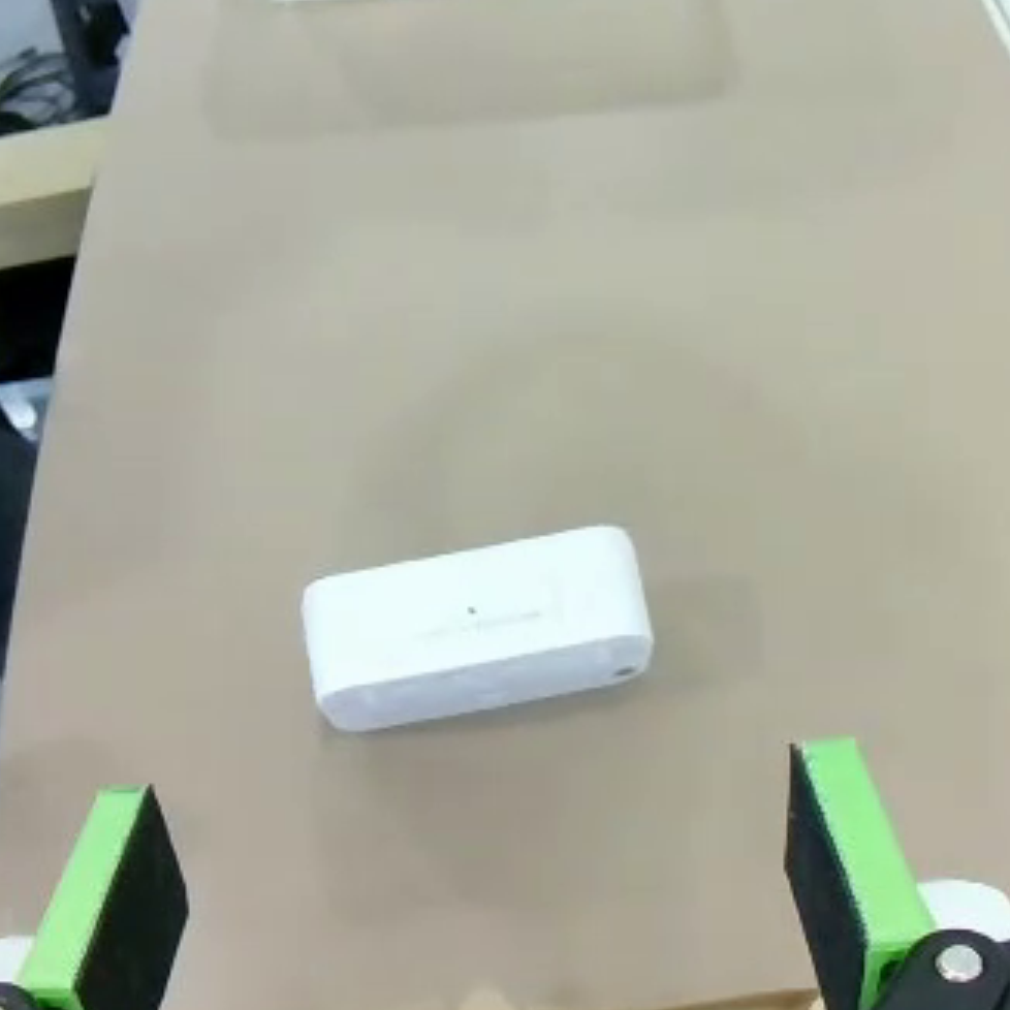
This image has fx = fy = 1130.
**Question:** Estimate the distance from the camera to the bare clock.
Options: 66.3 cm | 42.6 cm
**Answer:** 42.6 cm

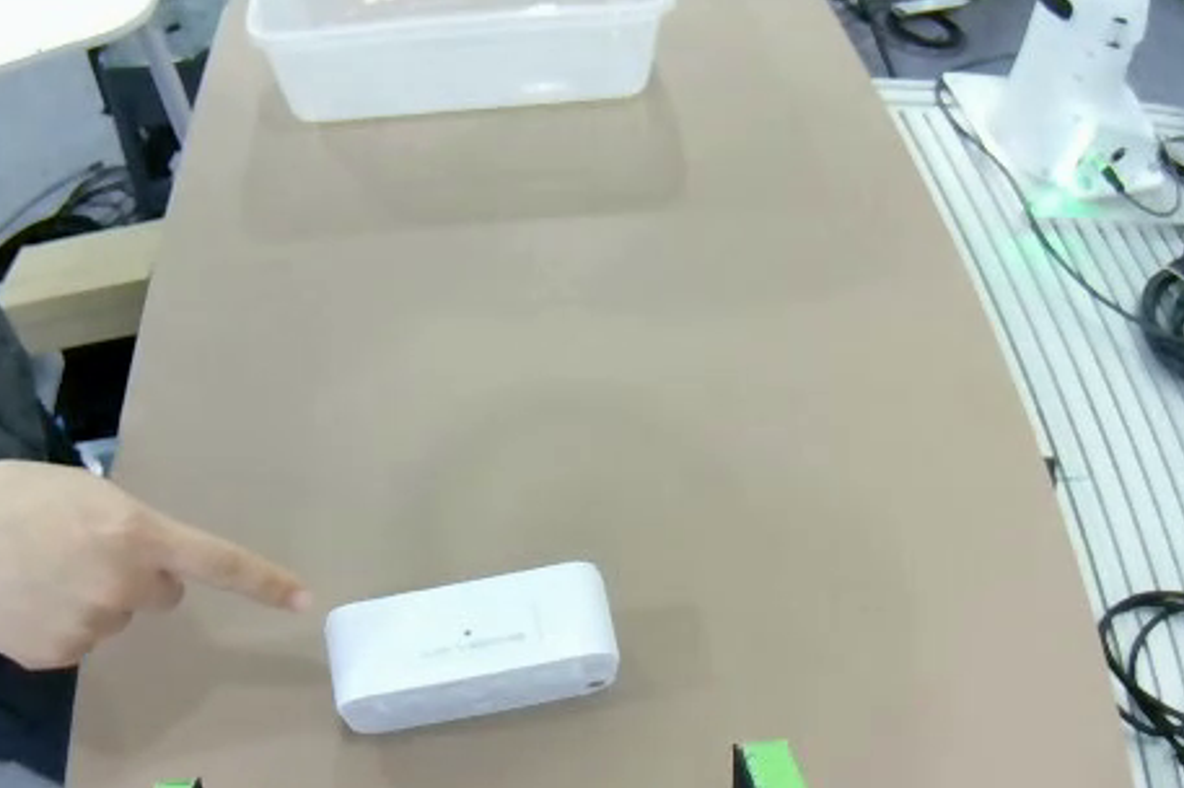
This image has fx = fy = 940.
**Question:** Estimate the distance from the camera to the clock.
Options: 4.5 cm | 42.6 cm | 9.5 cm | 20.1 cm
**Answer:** 42.6 cm

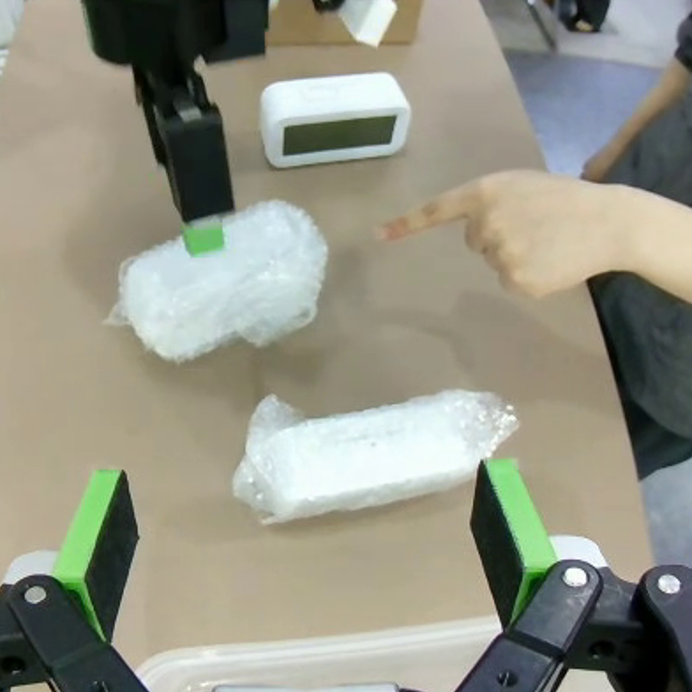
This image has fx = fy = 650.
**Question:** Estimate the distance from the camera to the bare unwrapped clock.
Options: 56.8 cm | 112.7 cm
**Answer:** 56.8 cm

